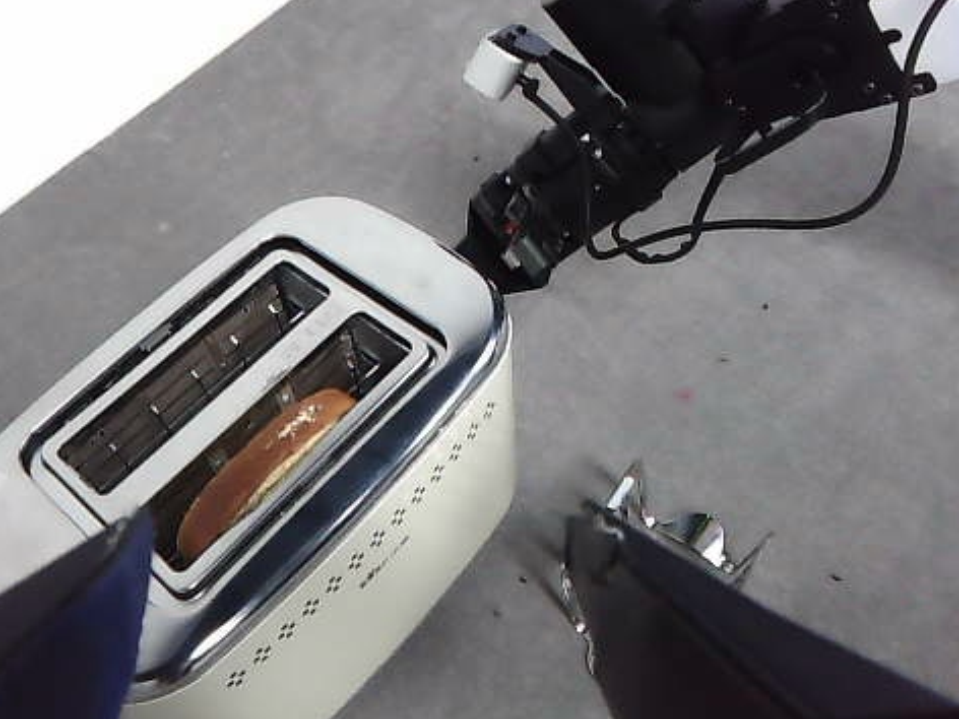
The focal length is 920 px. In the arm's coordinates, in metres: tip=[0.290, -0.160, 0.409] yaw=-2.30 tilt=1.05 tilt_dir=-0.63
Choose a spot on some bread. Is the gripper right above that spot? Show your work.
Bread: at (246, 480)
Going straight down, the gripper lands: below the image
Error right in the image ≈ -0.088 m
Error up in the image ≈ 0.148 m
Image right, in the arm's axes = (cos(yaw), sin(yaw)) = (cos(-2.30), sin(-2.30)) = (-0.666, -0.746)
Image up, in the arm's axes = (-sin(yaw), cos(yaw)) = (0.746, -0.666)
Move = error right × image right + error up × image up = -0.088 × (-0.666, -0.746) + 0.148 × (0.746, -0.666) = (0.169, -0.033) m
Target = tip + move = (0.290, -0.160) + (0.169, -0.033) = (0.459, -0.193) m
Distance to move = √(0.169² + (-0.033)²) = 0.172 m
Lined up (within 0.02 m)? 0.172 ≥ 0.02, so no
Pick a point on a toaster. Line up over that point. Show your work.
Toaster: at (332, 297)
Going straight down, the gripper lands: below the image
Error right in the image ≈ -0.052 m
Error up in the image ≈ 0.241 m
Image right, in the arm's axes = (cos(yaw), sin(yaw)) = (cos(-2.30), sin(-2.30)) = (-0.666, -0.746)
Image up, in the arm's axes = (-sin(yaw), cos(yaw)) = (0.746, -0.666)
Move = error right × image right + error up × image up = -0.052 × (-0.666, -0.746) + 0.241 × (0.746, -0.666) = (0.214, -0.122) m
Target = tip + move = (0.290, -0.160) + (0.214, -0.122) = (0.504, -0.282) m
Distance to move = √(0.214² + (-0.122)²) = 0.246 m
Already lined up (within 0.02 m)? 0.246 ≥ 0.02, so no
